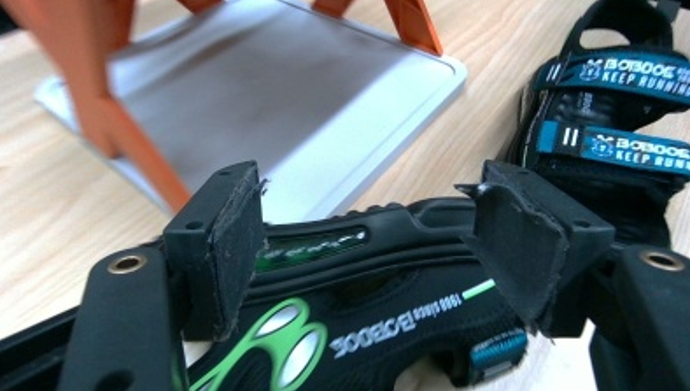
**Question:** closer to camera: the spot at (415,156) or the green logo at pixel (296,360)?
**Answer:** the green logo at pixel (296,360)

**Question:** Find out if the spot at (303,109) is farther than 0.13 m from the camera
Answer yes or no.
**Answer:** yes

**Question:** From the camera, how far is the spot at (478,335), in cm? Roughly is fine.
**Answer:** about 15 cm

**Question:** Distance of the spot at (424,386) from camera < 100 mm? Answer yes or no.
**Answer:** no

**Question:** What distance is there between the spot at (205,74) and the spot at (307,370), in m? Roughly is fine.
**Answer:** about 0.26 m

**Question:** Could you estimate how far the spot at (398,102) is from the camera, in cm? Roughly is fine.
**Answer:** about 28 cm

